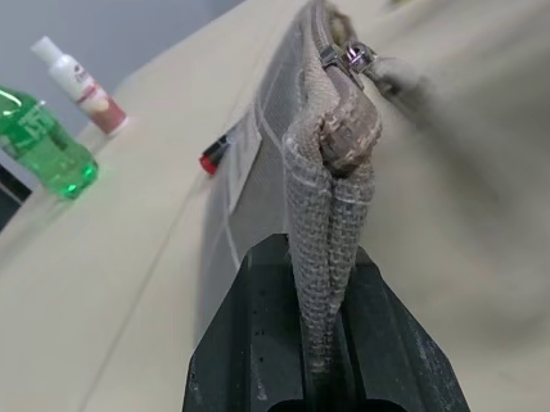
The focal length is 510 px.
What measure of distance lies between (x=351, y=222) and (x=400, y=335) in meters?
0.016

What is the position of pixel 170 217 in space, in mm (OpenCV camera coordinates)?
(-78, 9, 376)

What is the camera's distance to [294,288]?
2.78 inches

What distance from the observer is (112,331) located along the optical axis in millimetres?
307

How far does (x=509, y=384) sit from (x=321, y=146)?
0.111 m

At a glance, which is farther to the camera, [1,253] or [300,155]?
[1,253]

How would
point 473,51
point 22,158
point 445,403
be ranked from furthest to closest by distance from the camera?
1. point 22,158
2. point 473,51
3. point 445,403

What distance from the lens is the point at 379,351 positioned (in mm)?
63

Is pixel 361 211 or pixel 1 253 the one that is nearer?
pixel 361 211

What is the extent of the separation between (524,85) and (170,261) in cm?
22.2

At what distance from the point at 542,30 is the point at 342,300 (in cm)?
24.6

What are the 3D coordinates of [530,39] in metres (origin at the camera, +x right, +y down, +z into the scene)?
(0.127, -0.083, 0.258)

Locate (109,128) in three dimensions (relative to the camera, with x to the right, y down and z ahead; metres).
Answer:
(-0.221, -0.103, 0.675)

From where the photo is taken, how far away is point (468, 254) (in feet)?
0.594

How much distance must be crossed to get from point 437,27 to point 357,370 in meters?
0.316

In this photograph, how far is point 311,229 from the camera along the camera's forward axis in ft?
0.220

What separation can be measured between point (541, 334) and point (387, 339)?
4.11 inches

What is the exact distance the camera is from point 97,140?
0.729 m

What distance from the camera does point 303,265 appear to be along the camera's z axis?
0.068 meters

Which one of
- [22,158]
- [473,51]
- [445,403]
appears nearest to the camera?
[445,403]

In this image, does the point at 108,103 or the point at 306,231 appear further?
the point at 108,103

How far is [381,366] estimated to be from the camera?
62 millimetres

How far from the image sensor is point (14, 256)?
55.6cm
